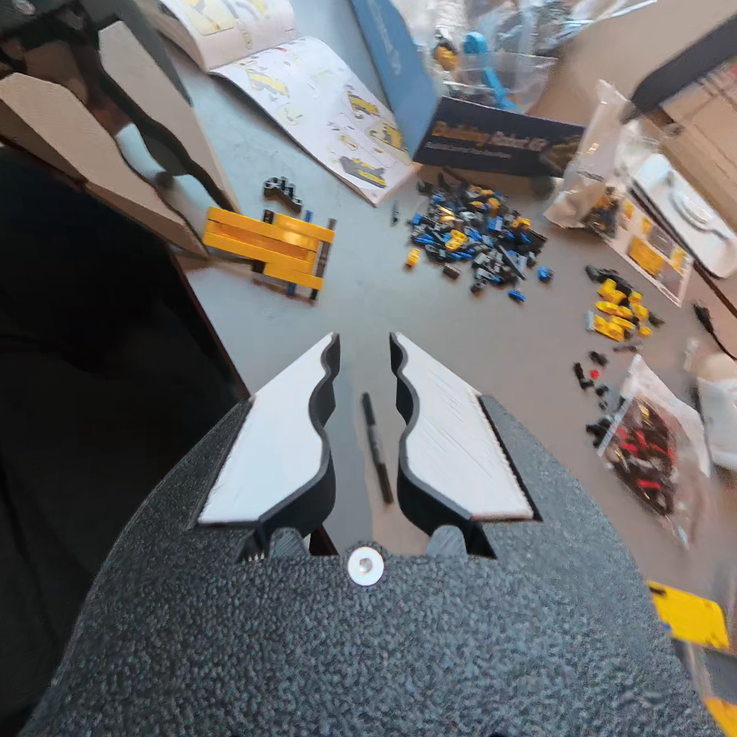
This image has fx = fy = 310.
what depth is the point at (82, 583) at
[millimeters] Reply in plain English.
The distance between the lens and the point at (82, 583) is 192 mm.

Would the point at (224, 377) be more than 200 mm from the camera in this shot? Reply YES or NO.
YES

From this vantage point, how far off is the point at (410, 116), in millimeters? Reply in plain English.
The depth of the point at (410, 116) is 297 mm.

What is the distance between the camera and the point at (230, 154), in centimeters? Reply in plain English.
The point at (230, 154) lies at roughly 24.3 cm from the camera.

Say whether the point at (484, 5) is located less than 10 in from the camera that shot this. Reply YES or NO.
NO

